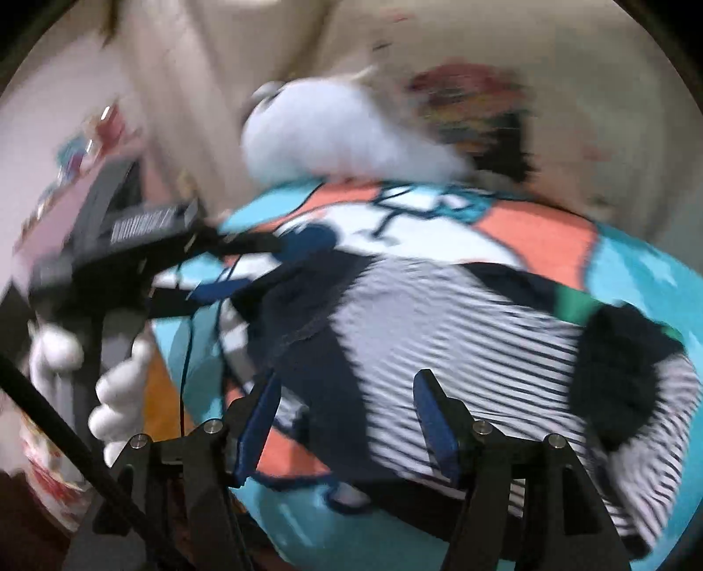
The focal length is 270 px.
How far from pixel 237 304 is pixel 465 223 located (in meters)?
0.230

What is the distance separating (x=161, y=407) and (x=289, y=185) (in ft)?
4.382

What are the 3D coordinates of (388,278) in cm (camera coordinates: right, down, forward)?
(2.6, -1.5, 17.3)

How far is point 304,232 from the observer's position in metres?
0.330

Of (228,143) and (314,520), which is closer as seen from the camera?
(314,520)

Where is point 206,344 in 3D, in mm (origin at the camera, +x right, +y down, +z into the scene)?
(-134, 41, 229)

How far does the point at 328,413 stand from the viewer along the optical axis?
0.453 feet

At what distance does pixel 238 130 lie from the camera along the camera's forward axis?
529mm

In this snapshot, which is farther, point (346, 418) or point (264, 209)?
point (264, 209)

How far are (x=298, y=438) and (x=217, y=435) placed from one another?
8.5cm

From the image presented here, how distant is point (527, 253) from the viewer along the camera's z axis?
0.198 m

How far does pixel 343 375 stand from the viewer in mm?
148

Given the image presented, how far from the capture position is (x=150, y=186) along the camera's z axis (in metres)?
1.167

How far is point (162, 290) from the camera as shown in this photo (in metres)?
0.174

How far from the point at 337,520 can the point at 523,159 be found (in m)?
0.327

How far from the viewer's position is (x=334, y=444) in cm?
12.9

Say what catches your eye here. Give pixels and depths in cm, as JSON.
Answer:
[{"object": "pants", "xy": [440, 334], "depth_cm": 15.2}, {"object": "blanket", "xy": [549, 237], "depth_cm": 20.2}]

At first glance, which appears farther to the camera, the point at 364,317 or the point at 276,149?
the point at 276,149
